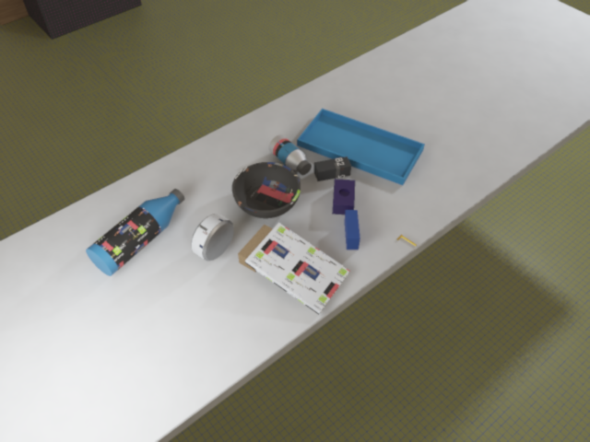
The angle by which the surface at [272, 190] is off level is 1 deg.
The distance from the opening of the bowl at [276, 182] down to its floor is 40mm.
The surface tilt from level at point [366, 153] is 0 deg.
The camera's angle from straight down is 39 deg.
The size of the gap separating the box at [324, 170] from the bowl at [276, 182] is 52mm.
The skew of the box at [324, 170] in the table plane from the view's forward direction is 76 deg.
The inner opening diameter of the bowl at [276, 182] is 125mm.
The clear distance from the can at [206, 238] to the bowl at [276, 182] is 44mm.
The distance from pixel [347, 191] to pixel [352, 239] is 127mm.
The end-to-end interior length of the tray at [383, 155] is 243mm.
